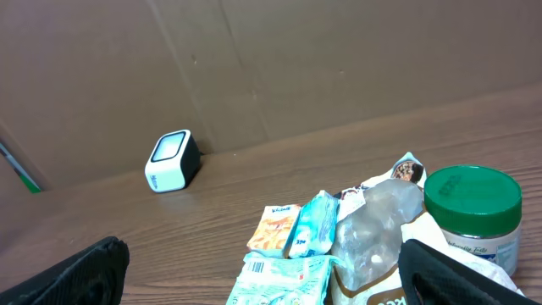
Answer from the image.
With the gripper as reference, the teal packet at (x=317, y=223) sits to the right.
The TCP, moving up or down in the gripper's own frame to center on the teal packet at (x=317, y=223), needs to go 5.0 inches down.
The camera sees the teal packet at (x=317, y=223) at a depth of 12.0 inches.
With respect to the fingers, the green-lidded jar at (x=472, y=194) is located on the right.
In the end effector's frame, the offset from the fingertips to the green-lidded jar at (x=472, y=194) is 6.4 inches right, 2.0 inches down and 4.5 inches forward.
